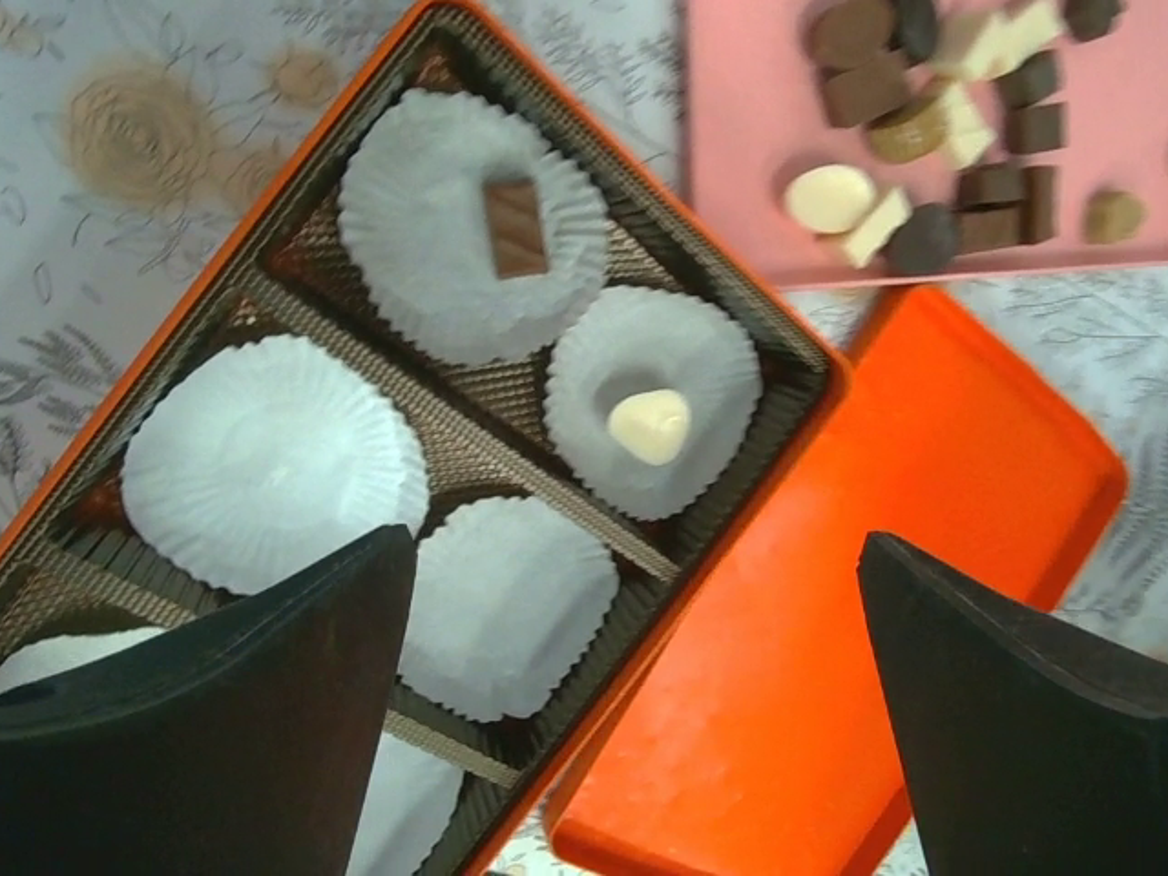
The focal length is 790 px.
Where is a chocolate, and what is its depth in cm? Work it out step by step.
Location: (515, 229)
Edges: (509, 182), (522, 276)
Apparent size = √((522 − 509)² + (276 − 182)²) = 95 px
Actual size ≈ 3.3 cm
Depth = focal length × actual size / apparent size = 790 × 3.3 / 95 = 27.4 cm
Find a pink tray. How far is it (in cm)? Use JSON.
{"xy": [1156, 77], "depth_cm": 38.8}
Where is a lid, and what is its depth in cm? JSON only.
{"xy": [957, 460], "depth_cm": 40.8}
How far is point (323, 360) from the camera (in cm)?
27.5
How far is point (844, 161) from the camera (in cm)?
33.8
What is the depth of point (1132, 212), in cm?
38.5
